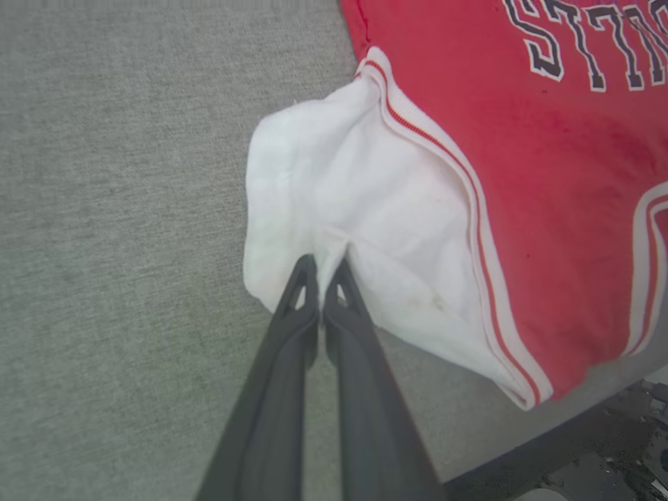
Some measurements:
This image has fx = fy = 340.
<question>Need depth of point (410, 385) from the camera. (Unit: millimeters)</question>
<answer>141 millimeters.</answer>
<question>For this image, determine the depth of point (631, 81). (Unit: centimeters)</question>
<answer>19.3 centimeters.</answer>
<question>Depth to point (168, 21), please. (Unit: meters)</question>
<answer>0.144 meters.</answer>
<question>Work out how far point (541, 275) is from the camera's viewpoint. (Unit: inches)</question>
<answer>6.0 inches.</answer>
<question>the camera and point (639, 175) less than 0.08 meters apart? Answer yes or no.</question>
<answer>No.</answer>
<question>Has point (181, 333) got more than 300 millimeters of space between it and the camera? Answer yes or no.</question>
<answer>No.</answer>
